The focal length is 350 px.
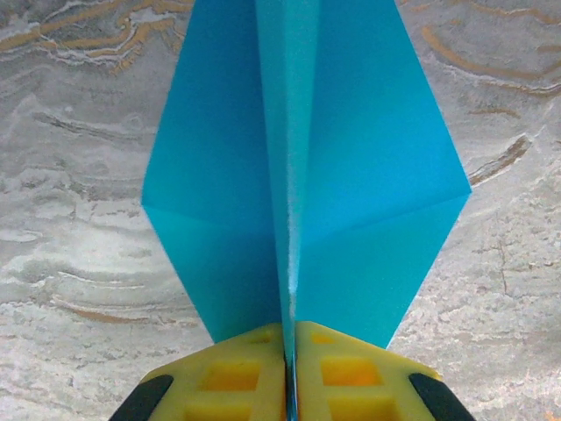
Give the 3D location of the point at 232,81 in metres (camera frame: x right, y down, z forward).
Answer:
(-0.013, -0.033, 0.086)

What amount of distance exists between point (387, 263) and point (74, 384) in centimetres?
10.5

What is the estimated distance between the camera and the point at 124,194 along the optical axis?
9.8cm

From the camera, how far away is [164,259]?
104mm

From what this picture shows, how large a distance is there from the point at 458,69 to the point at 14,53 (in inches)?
4.85

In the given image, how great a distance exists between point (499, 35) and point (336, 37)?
58 mm

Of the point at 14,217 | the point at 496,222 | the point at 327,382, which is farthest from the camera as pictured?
the point at 496,222

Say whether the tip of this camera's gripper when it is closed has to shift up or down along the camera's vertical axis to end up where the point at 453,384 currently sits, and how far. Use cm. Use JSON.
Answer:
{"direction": "down", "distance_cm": 3.2}

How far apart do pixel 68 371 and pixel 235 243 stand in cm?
7.5

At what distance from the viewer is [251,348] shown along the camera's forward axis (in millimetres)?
74

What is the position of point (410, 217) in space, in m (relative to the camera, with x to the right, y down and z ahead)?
(0.031, 0.002, 0.086)

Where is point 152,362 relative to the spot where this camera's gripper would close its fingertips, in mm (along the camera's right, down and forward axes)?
(-45, 14, 18)

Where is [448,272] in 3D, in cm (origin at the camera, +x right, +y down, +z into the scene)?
(5.7, 2.1, 12.0)

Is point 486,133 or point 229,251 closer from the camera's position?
point 229,251

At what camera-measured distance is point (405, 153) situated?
85 mm

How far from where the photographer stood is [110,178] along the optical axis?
0.317 ft

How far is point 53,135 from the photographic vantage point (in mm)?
92

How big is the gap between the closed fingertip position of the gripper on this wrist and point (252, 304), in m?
0.015

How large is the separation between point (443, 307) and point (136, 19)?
132 mm

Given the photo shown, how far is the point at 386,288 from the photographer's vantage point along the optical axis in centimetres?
9.4

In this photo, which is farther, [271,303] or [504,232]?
[504,232]

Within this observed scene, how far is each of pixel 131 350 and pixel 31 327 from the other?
0.030 metres

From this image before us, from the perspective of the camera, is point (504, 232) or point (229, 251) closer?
point (229, 251)

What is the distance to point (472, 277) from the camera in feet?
0.400

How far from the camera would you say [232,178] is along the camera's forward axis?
8.4cm

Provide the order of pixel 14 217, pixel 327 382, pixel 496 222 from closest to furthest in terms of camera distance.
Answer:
pixel 327 382 → pixel 14 217 → pixel 496 222

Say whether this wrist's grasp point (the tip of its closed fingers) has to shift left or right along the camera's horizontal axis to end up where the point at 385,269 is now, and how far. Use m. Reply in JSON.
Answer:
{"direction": "right", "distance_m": 0.025}
